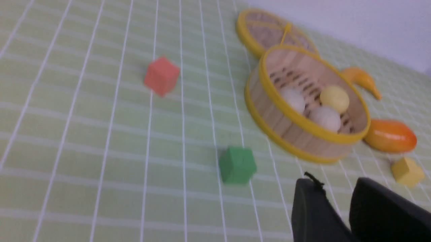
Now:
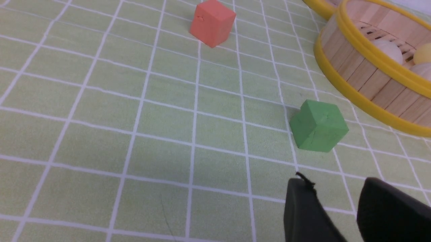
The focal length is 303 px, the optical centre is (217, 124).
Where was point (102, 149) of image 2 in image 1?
[77, 197]
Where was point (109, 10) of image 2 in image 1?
[77, 67]
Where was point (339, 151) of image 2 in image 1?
[254, 183]
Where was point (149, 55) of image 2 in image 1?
[110, 111]
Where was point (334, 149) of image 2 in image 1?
[250, 182]
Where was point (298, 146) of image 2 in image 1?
[224, 182]
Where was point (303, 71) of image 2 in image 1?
[234, 113]
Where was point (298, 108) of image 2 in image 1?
[225, 149]
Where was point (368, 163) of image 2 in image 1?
[274, 189]
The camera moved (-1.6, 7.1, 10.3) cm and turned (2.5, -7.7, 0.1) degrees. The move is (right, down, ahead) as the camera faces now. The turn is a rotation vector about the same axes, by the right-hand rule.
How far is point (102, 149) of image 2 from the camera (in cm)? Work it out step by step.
In image 1: (77, 197)
Lens distortion: small
Without the rotation = (77, 197) rotated by (-2.5, 7.7, -0.1) degrees = (123, 207)
Disparity in y = 207 - 149 = 58 px
Pixels from centre = 207 - 124 = 83 px
Depth = (focal length * move down - pixels from centre * move ahead) / disparity = (303 * 7.1 - 83 * 10.3) / 58 = (2151.3 - 854.9) / 58 = 1296.4 / 58 = 22.4 cm
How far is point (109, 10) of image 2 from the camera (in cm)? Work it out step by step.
In image 1: (77, 67)
Lens distortion: small
Without the rotation = (77, 67) rotated by (-2.5, 7.7, -0.1) degrees = (124, 83)
Disparity in y = 83 - 10 = 73 px
Pixels from centre = 83 - 124 = -41 px
Depth = (focal length * move down - pixels from centre * move ahead) / disparity = (303 * 7.1 - (-41) * 10.3) / 73 = (2151.3 - (-422.3)) / 73 = 2573.6 / 73 = 35.3 cm
